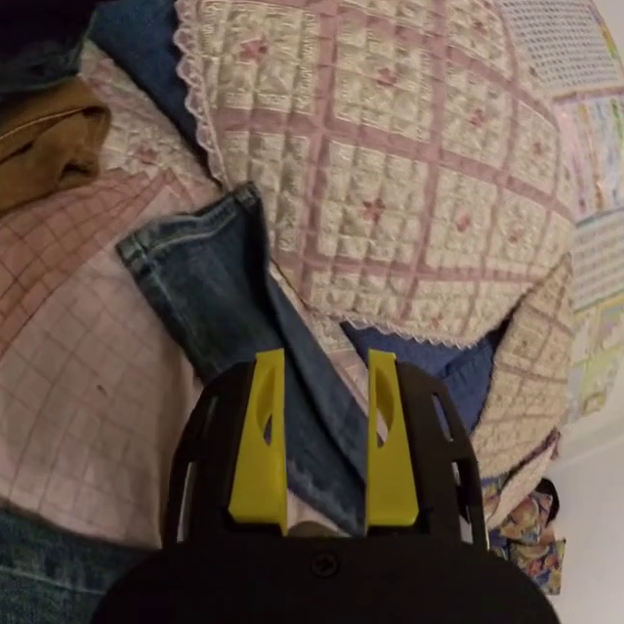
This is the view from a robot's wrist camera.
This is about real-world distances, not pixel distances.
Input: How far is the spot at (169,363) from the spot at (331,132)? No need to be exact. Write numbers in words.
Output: three hundred twenty-eight millimetres
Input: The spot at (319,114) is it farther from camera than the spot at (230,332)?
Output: yes
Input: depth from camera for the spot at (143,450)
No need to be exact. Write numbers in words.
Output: one hundred fifty-eight millimetres
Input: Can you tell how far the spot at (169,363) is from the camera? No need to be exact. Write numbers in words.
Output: two hundred nine millimetres
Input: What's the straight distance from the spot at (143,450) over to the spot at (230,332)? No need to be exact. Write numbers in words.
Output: one hundred thirty-eight millimetres
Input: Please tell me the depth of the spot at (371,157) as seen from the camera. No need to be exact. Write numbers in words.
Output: three hundred forty-five millimetres
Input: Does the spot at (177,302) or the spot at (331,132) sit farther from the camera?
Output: the spot at (331,132)
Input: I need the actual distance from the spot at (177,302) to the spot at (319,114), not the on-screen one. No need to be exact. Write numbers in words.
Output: two hundred eighty-four millimetres
